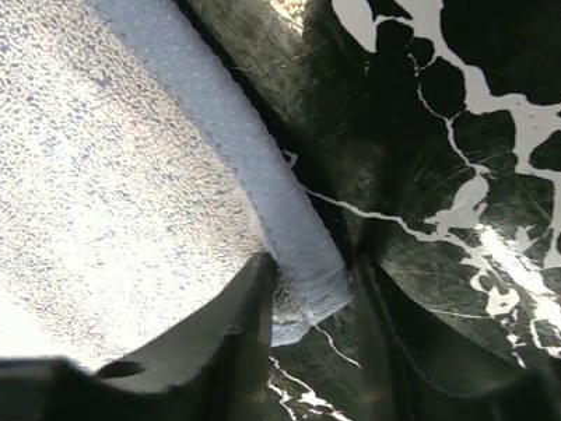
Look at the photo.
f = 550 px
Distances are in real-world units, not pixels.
Please determine how far apart pixel (147,55) and pixel (315,234) are. Round it.
around 2 in
Please determine how far apart pixel (314,11) and pixel (363,130) are. Round it.
around 1 in
Please determine how far apart pixel (238,367) and pixel (543,330) are. Round it.
around 4 in
Tell me the distance from the viewpoint to pixel (363,130). Round it.
around 5 in
What is the depth value of pixel (147,55)? Round it.
around 5 in
Please report the distance between the lens and pixel (315,234). Round it.
around 6 in
Is pixel (238,367) nearer the camera than pixel (314,11), or is it the reverse?
pixel (238,367)
